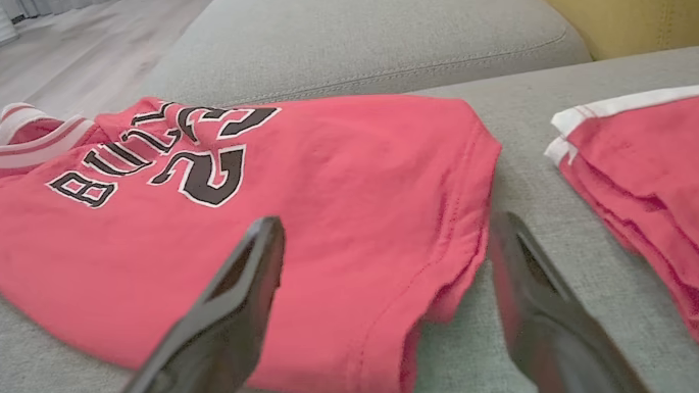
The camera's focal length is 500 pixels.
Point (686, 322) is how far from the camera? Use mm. 160 millimetres.
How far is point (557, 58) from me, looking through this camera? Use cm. 53.4 centimetres.
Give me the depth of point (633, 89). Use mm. 316 millimetres.
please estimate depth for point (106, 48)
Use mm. 2329 millimetres.
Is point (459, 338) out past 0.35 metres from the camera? No.
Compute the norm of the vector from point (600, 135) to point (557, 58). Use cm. 36.2 centimetres.
